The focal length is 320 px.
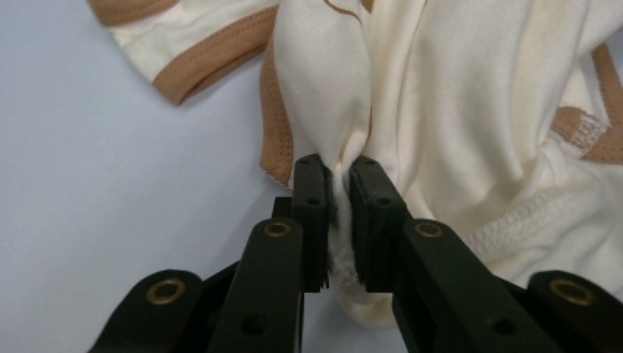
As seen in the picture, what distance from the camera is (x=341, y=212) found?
0.095 meters

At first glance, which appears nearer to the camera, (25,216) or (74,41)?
(25,216)

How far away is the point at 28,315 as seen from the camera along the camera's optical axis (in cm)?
10.2

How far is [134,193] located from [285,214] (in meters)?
0.064

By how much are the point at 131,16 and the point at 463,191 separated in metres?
0.150

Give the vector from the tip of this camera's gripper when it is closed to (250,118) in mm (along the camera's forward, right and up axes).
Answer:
(7, -33, 30)

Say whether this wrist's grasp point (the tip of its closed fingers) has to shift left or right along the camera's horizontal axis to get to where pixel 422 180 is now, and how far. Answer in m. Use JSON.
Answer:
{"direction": "right", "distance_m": 0.028}

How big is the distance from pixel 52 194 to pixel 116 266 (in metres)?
0.037

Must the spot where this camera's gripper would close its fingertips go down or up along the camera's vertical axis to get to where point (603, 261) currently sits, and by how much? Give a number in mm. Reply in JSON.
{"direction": "down", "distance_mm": 20}

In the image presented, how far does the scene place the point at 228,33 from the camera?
0.398ft

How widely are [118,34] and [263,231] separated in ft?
0.389

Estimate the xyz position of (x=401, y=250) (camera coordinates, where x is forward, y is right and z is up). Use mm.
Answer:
(73, 21, -17)

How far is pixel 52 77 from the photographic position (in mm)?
127

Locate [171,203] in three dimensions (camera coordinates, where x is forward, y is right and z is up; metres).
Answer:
(0.114, -0.050, -0.010)

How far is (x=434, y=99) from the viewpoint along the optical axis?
11.1 cm

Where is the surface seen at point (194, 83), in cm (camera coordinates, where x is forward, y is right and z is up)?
(12.7, -4.7, 3.7)

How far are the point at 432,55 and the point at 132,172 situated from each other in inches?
4.62

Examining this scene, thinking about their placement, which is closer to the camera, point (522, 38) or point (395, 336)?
point (395, 336)

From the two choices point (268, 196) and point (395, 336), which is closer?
point (395, 336)

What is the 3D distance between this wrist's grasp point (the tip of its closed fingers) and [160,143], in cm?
7.0

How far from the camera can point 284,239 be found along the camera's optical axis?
0.228 ft

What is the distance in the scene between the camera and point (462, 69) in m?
0.111

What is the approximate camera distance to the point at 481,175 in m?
0.104

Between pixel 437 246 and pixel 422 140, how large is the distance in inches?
2.12

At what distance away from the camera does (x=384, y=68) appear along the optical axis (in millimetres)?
116
